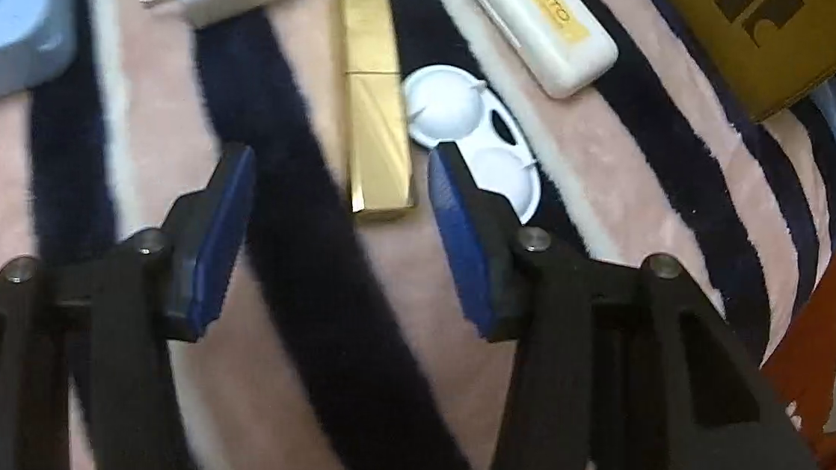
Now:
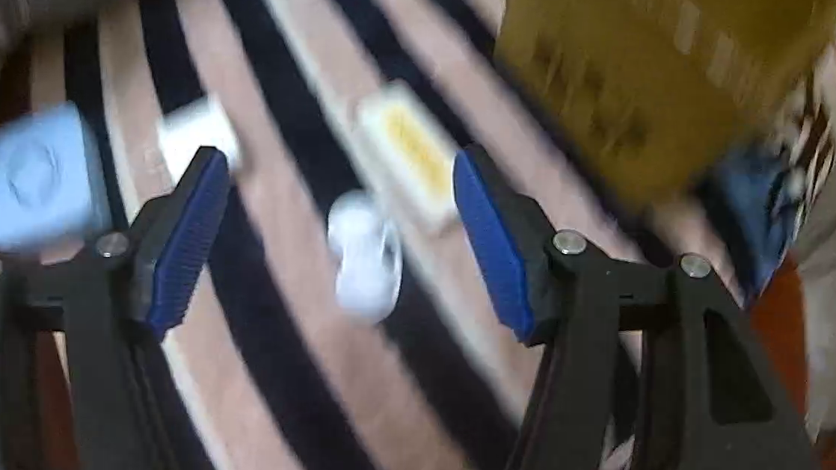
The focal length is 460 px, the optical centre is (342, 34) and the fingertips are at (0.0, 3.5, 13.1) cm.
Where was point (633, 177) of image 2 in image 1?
[753, 73]
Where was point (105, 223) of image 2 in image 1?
[65, 44]
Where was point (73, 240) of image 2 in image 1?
[12, 65]
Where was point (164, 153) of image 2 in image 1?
out of view
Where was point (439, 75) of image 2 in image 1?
out of view
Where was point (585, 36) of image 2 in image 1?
out of view
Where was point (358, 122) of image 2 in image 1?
out of view
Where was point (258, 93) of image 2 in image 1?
out of view
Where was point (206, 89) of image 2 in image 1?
out of view
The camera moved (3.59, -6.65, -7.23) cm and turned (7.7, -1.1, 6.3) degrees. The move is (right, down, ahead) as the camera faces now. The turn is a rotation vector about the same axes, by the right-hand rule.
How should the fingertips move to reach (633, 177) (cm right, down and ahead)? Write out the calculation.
In image 1: (753, 73)
Lens distortion: too large to triangulate
Depth ≈ 21.1 cm
Right of the camera ≈ 16.3 cm
Down from the camera ≈ 8.0 cm
From the fingertips = (right, down, depth) − fingertips = (16.3, 8.0, 21.1) − (0.0, 3.5, 13.1) = (16.3, 4.5, 8.0) cm
Is that point where the fingertips would close? no
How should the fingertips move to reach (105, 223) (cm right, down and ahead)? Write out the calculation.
In image 1: (65, 44)
Lens distortion: too large to triangulate
Depth ≈ 21.8 cm
Right of the camera ≈ -13.3 cm
Down from the camera ≈ 10.6 cm
From the fingertips = (right, down, depth) − fingertips = (-13.3, 10.6, 21.8) − (0.0, 3.5, 13.1) = (-13.3, 7.1, 8.7) cm
Is that point where the fingertips would close? no
